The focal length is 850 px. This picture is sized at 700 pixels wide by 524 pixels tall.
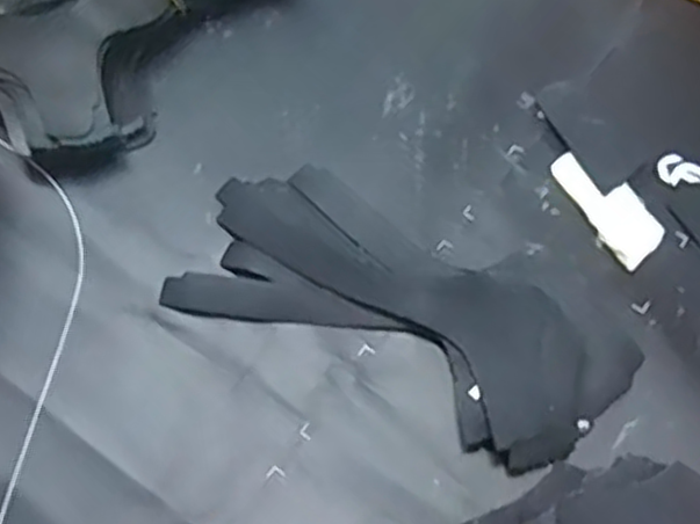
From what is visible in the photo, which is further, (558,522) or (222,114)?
(222,114)

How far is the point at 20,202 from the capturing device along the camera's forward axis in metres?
0.439

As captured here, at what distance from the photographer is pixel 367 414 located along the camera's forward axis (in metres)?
0.390

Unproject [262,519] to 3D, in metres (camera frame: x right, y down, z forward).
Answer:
(-0.037, 0.111, 0.365)

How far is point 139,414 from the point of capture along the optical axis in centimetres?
38.2

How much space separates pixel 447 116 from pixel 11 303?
0.246m

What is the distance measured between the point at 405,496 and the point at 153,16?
0.954ft

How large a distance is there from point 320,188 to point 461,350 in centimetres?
10.9

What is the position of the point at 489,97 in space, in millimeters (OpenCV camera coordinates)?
(77, -91, 472)

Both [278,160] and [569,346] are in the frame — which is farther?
[278,160]

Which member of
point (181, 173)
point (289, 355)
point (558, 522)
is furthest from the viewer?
point (181, 173)

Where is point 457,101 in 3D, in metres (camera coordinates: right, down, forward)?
(0.059, -0.088, 0.469)

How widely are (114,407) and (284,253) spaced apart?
0.357ft

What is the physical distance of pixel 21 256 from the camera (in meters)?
0.423

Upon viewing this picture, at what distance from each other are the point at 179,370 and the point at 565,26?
0.969ft

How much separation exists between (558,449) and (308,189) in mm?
174

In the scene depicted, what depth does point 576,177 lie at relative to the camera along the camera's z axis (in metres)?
0.445

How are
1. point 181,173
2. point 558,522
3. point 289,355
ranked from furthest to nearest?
1. point 181,173
2. point 289,355
3. point 558,522

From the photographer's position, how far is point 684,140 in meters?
0.460

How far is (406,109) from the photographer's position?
1.532 ft

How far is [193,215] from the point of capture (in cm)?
43.2

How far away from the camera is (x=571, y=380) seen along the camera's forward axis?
0.383 metres

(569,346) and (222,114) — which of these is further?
(222,114)
